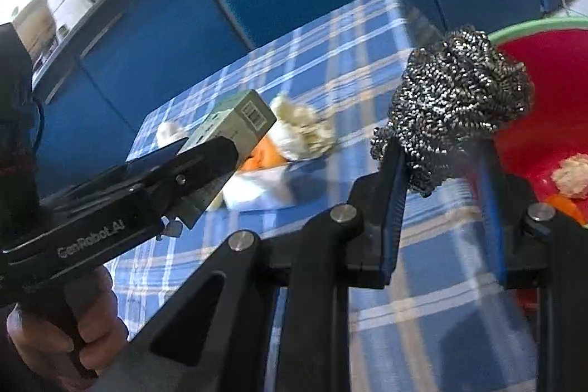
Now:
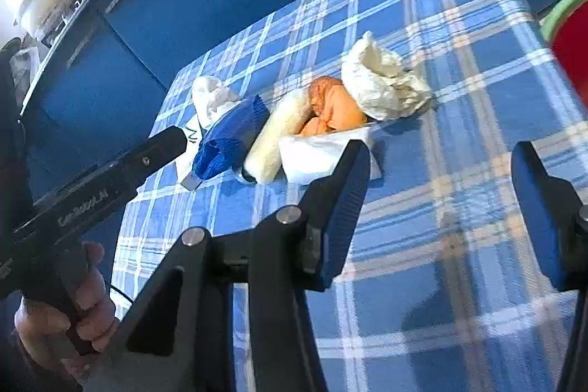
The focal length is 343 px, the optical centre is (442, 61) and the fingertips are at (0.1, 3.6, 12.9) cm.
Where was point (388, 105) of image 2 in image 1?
[299, 149]
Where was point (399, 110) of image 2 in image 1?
[309, 153]
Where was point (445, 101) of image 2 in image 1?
[346, 146]
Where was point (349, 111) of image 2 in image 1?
[273, 153]
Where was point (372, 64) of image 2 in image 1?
[286, 116]
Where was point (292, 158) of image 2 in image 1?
[230, 189]
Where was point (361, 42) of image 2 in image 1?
[278, 98]
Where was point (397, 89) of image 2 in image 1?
[305, 136]
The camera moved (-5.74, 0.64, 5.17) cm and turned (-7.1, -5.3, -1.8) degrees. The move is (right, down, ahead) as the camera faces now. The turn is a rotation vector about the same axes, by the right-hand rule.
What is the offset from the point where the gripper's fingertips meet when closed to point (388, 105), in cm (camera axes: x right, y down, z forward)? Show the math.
Match in image 1: (299, 149)
Lens distortion: too large to triangulate
Depth by eye ≈ 21.1 cm
Right of the camera = (x - centre x) · depth / focal length = (388 - 442) · 21.1 / 343 = -3.3 cm
Down from the camera = (y - centre y) · depth / focal length = (105 - 61) · 21.1 / 343 = 2.7 cm
From the fingertips = (right, down, depth) - fingertips = (-3.3, 2.7, 21.1) - (0.1, 3.6, 12.9) = (-3.4, -0.9, 8.2) cm
Between the fingers? no
